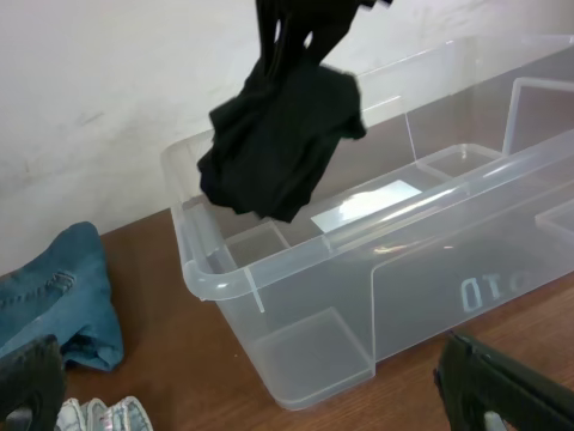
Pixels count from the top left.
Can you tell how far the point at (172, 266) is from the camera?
469 mm
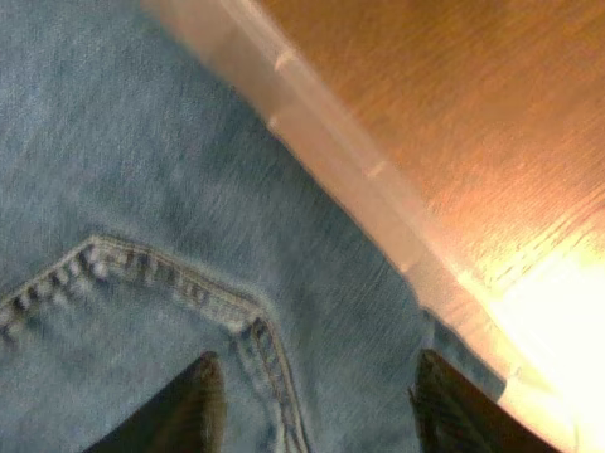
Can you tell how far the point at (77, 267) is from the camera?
253 mm
